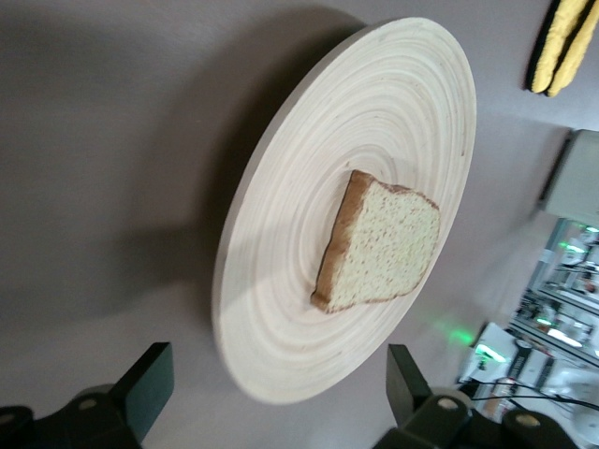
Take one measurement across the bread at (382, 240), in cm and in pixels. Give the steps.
Real size: about 11.2 cm
Edges: (361, 303), (402, 186)
Apparent size = sqrt((402 - 361)^2 + (303 - 186)^2) = 124 px
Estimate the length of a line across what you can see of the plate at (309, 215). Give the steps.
Real size: about 28.0 cm
Edges: (257, 399), (429, 21)
Apparent size = sqrt((429 - 257)^2 + (399 - 21)^2) = 415 px
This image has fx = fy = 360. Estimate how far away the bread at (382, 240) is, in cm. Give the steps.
Depth = focal length * real size / apparent size = 360 * 11.2 / 124 = 32.5 cm
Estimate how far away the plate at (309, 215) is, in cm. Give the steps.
Depth = focal length * real size / apparent size = 360 * 28.0 / 415 = 24.3 cm
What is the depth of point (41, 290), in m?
0.164
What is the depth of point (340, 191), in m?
0.286
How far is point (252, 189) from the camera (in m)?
0.176
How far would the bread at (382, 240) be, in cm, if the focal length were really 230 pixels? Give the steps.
Depth = focal length * real size / apparent size = 230 * 11.2 / 124 = 20.8 cm
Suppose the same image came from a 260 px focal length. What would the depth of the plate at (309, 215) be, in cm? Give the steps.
Depth = focal length * real size / apparent size = 260 * 28.0 / 415 = 17.5 cm
